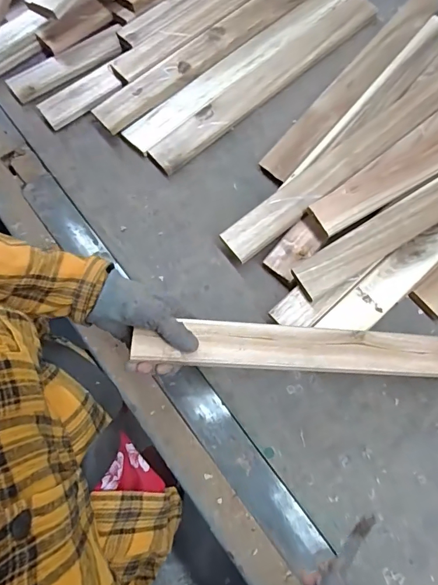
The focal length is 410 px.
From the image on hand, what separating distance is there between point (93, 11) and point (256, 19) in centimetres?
27.5

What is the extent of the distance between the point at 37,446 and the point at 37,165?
53.7cm

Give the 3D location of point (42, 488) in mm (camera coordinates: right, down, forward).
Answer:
(-85, 95, 209)

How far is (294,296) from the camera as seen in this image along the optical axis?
52.5 centimetres

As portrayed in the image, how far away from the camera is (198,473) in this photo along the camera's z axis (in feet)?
1.627

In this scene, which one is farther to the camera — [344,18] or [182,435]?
[344,18]

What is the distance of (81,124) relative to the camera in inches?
25.36

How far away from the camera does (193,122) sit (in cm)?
62.0

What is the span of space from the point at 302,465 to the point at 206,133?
1.583 ft

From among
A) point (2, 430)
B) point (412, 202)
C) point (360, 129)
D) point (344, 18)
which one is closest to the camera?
point (2, 430)

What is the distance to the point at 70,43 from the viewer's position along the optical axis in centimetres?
67.8

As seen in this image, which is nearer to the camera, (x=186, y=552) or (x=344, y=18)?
(x=344, y=18)

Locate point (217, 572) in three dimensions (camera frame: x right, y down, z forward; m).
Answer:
(-0.002, 0.750, 1.124)

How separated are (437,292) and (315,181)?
0.224 metres

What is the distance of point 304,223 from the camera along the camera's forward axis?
0.565m

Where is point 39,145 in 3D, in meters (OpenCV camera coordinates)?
(-0.274, -0.228, 0.641)

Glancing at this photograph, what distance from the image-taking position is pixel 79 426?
1.226 ft

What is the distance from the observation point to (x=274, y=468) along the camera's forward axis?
0.489 metres

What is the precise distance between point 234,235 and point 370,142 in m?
0.246

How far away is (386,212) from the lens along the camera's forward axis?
531 mm

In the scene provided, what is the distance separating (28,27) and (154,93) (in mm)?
260

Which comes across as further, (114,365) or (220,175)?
(220,175)

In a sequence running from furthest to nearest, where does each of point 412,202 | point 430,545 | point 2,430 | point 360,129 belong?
point 360,129 > point 412,202 > point 430,545 > point 2,430
